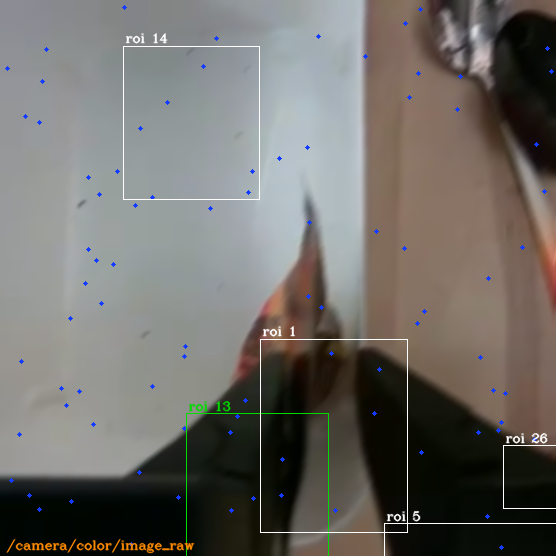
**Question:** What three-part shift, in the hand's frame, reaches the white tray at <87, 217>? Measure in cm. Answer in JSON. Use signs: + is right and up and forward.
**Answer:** {"right_cm": -9.5, "up_cm": 0.7, "forward_cm": 12.4}

